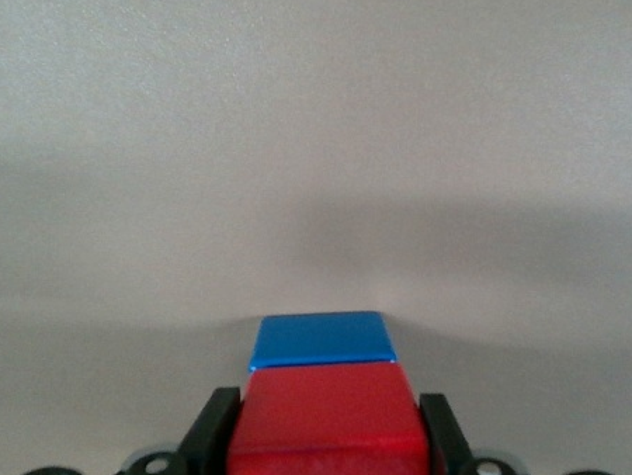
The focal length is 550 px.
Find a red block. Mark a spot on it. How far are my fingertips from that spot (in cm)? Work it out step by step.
Where the fingertips would meet: pixel (335, 420), depth ≈ 16.4 cm
Red block: pixel (326, 451), depth ≈ 13.1 cm
Forward = object depth − fingertip depth = 13.1 − 16.4 = -3.3 cm
Right of the fingertips ≈ 0.0 cm
Down from the fingertips ≈ -0.4 cm
Distance = √(forward² + right² + down²) = √((-3.3)² + 0.0² + (-0.4)²) = 3.3 cm
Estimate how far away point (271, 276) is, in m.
0.224
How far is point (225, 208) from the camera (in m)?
0.218
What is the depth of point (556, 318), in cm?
23.6
